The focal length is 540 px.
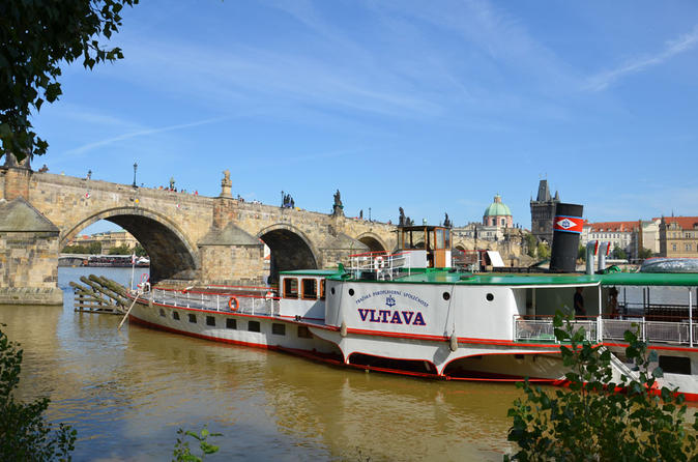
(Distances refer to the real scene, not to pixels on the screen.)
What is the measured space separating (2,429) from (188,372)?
10952mm

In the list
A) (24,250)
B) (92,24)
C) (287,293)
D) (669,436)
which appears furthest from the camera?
(24,250)

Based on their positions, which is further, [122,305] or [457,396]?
[122,305]

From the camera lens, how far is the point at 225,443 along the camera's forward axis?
10.5 m

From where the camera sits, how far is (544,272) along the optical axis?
17672 mm

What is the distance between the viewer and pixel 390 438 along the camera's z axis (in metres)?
10.8

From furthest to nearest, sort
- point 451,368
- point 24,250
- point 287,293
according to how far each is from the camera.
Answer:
point 24,250 → point 287,293 → point 451,368

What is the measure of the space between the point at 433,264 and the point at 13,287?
23.3 m

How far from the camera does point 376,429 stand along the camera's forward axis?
11414 mm

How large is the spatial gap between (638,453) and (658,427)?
48cm

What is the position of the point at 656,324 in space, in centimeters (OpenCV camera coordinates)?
(766, 234, 1349)

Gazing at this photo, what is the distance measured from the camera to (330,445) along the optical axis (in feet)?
34.3

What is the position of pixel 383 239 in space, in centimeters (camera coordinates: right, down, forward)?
(429, 109, 6694)

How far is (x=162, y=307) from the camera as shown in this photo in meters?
24.8

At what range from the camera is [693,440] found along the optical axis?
4.63 metres

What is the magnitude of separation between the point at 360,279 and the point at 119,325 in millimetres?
15128

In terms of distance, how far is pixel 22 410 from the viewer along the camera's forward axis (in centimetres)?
703

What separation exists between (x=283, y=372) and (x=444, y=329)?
5.42 m

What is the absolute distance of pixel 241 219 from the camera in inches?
1706

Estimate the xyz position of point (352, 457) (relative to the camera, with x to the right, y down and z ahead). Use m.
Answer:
(0.07, 4.09, 9.77)

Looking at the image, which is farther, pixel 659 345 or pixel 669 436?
pixel 659 345

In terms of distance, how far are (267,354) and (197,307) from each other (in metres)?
5.30

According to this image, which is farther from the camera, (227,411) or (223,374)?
(223,374)
